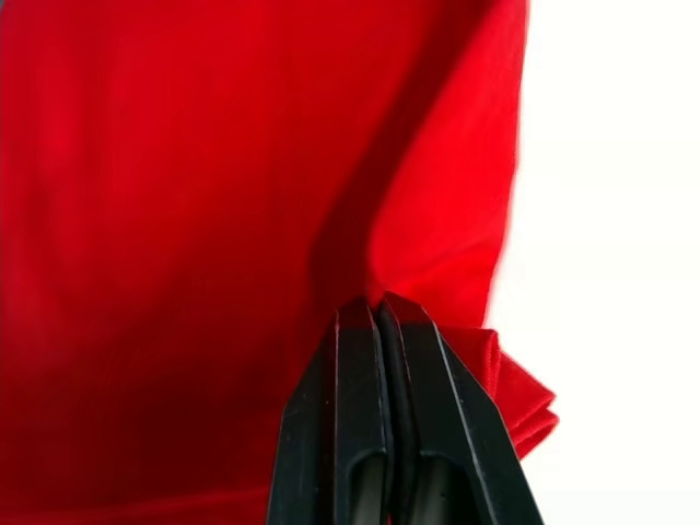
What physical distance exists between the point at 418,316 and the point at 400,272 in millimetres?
20

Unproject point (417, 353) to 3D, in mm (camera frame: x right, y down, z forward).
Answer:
(10, 15, 67)

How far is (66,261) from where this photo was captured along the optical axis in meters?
0.108

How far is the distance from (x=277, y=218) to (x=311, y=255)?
0.013 meters

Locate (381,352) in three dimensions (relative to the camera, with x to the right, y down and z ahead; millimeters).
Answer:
(5, 16, 71)

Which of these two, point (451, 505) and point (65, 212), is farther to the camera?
point (65, 212)

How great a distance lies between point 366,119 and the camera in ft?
0.341

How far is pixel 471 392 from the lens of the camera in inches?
2.50

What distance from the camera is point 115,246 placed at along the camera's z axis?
0.109 metres

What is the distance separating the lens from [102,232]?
10.9 centimetres

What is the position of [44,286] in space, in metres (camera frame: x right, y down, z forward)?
(-0.078, 0.007, 0.108)

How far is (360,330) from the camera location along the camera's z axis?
0.072 metres

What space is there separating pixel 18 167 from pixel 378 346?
105 mm

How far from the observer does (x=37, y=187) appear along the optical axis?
108 mm

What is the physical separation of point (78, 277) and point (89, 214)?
0.053 ft

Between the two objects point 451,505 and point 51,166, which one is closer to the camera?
point 451,505

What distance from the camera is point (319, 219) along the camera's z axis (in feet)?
0.341

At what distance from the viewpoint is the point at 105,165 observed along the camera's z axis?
11.0cm

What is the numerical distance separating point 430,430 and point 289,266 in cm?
5.7

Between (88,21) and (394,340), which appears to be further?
(88,21)
